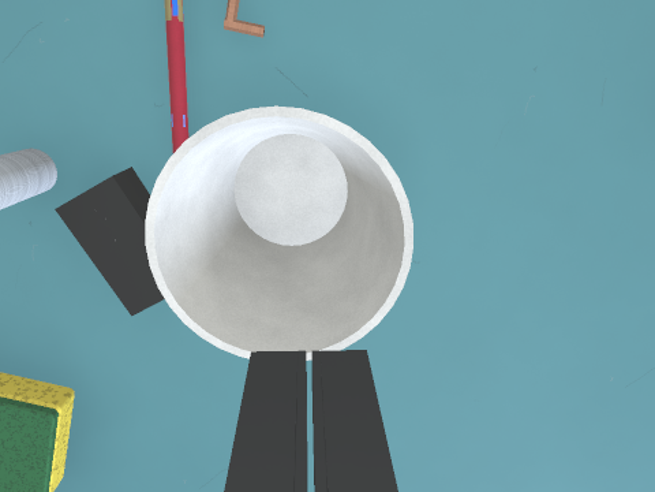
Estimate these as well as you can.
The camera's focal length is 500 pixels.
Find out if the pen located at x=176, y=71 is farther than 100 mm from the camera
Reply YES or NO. YES
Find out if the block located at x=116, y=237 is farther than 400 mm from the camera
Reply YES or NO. NO
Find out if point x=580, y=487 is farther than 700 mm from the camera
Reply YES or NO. NO
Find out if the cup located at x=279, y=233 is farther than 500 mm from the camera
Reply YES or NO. NO
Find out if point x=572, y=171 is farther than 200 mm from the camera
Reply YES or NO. YES
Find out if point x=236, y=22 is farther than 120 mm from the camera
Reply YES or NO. YES
